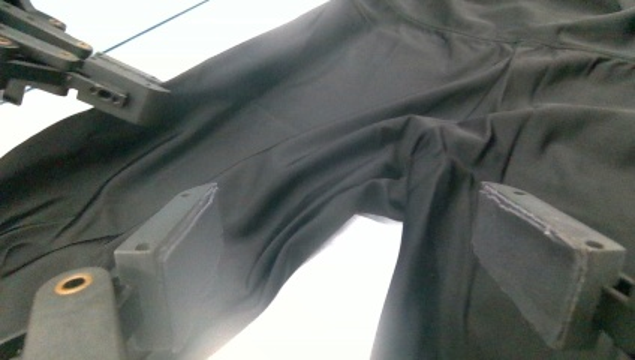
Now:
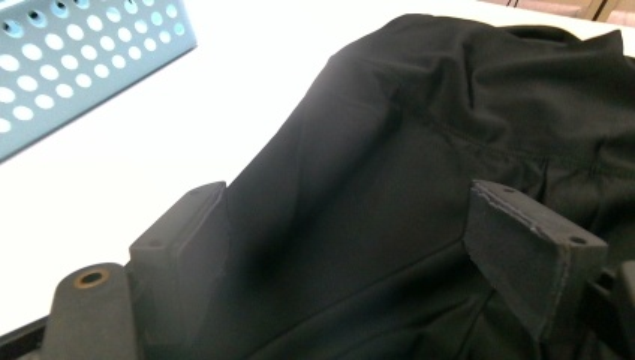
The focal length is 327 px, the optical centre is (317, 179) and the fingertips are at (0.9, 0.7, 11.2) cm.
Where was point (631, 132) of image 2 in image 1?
[585, 21]
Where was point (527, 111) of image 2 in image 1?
[510, 14]
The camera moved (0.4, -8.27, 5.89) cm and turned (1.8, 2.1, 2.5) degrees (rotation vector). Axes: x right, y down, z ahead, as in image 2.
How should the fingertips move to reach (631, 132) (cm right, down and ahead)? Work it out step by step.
In image 1: (585, 21)
Lens distortion: small
With the camera's turn undone = (585, 21) rotated by (-1.8, -2.1, -2.5) degrees = (555, 27)
Disparity in y = 27 − 132 = -105 px
Pixels from centre = 27 − 179 = -152 px
Depth = (focal length × move down − pixels from centre × move ahead) / disparity = (327 × (-8.27) − (-152) × 5.89) / (-105) = (-2704.29 − (-895.28)) / (-105) = -1809.01 / (-105) = 17.2 cm
Right of the camera ≈ 16.7 cm
Down from the camera ≈ -2.5 cm
Offset = (right, down, depth) − fingertips = (16.7, -2.5, 17.2) − (0.9, 0.7, 11.2) = (15.8, -3.2, 6.0) cm
If I closed now, would that point be between the fingertips? no
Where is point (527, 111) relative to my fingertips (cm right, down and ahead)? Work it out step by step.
In image 1: (510, 14)
Lens distortion: small
With the camera's turn undone = (510, 14) rotated by (-1.8, -2.1, -2.5) degrees = (485, 22)
Disparity in y = 22 − 111 = -89 px
Pixels from centre = 22 − 179 = -157 px
Depth = (focal length × move down − pixels from centre × move ahead) / disparity = (327 × (-8.27) − (-157) × 5.89) / (-89) = (-2704.29 − (-924.73)) / (-89) = -1779.56 / (-89) = 20.0 cm
Right of the camera ≈ 13.0 cm
Down from the camera ≈ -4.2 cm
Offset = (right, down, depth) − fingertips = (13.0, -4.2, 20.0) − (0.9, 0.7, 11.2) = (12.1, -4.9, 8.8) cm
If I closed now, would that point be between the fingertips? no
